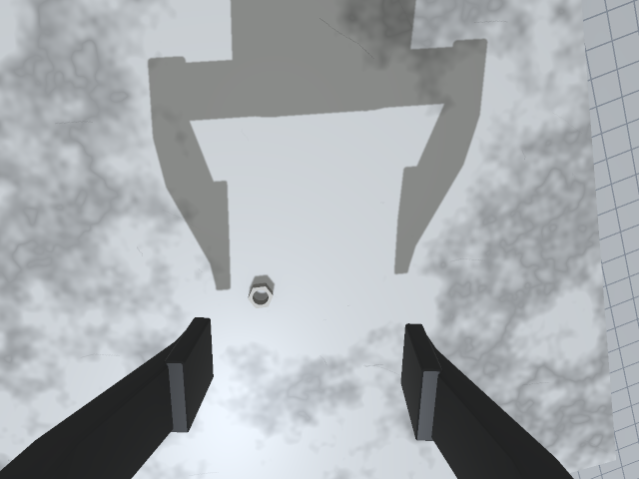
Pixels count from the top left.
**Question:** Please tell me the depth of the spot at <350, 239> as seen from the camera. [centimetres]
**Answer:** 19.5

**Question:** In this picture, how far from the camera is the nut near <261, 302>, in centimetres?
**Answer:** 19.6

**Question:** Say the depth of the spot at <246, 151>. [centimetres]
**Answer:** 18.2

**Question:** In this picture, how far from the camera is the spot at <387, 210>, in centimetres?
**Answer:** 19.4

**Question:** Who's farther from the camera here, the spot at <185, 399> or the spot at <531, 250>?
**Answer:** spot at <531, 250>

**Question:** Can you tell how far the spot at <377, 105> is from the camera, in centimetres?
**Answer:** 18.3

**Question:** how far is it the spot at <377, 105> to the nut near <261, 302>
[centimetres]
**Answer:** 9.9

